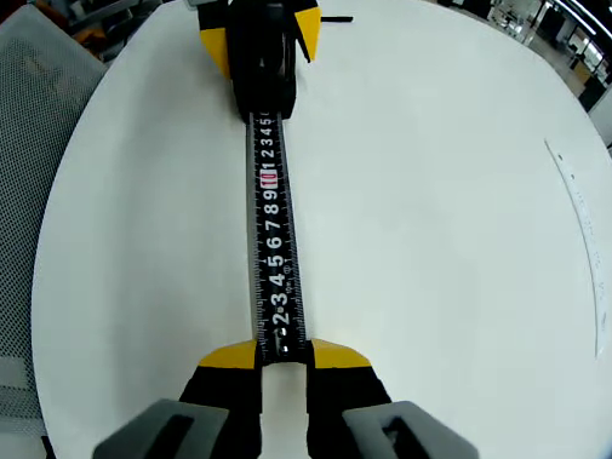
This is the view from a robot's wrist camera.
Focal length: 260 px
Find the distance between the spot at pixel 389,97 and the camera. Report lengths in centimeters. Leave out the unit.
20.2

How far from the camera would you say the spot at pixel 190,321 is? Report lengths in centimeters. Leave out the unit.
12.7

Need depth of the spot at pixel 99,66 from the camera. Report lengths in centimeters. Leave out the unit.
21.0

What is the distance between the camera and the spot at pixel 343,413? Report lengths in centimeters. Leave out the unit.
5.6

